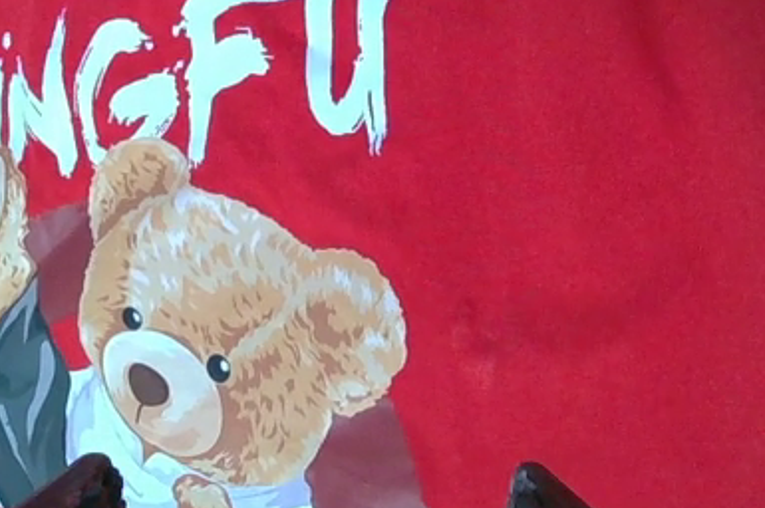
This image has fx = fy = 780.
Is the bear closer to the image's right edge than to its left edge?
[A] no [B] yes
[A] no

To make the centring error on the bear worse, should the camera be rotated right or left?
[A] right [B] left
[A] right

